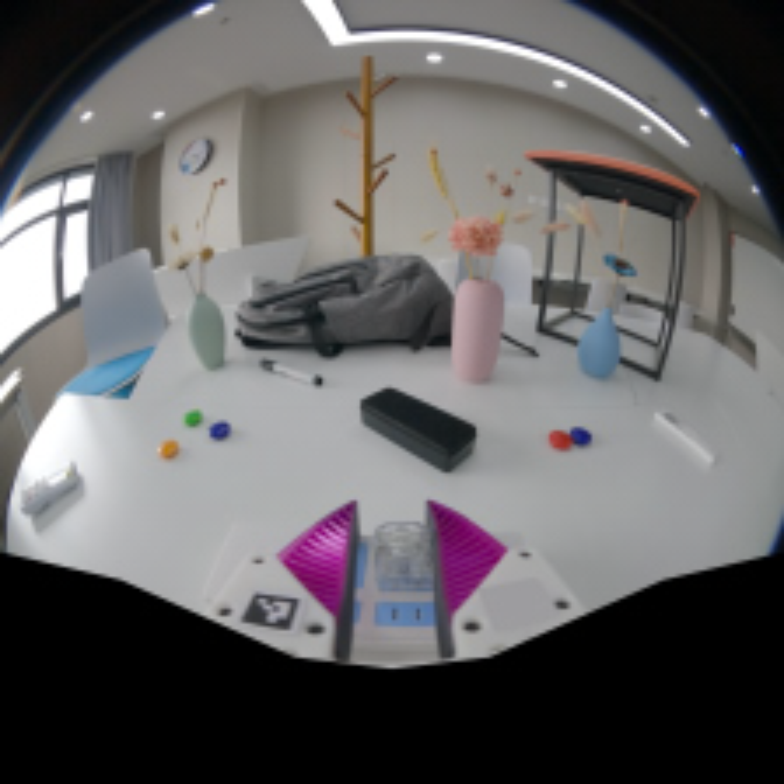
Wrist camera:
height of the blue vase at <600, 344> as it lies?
4.4 inches
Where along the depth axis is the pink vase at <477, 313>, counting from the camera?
16.3 inches
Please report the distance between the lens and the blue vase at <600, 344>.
17.9 inches
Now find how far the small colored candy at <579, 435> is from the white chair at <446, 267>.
64.8 inches
